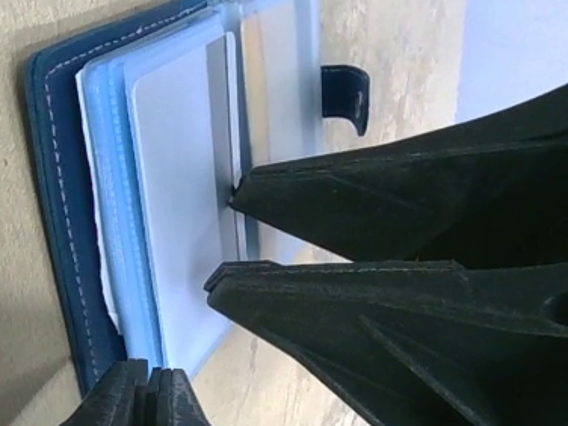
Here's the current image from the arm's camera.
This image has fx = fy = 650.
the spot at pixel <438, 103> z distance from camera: 552 millimeters
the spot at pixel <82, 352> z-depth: 147 millimeters
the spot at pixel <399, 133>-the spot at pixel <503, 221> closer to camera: the spot at pixel <503, 221>
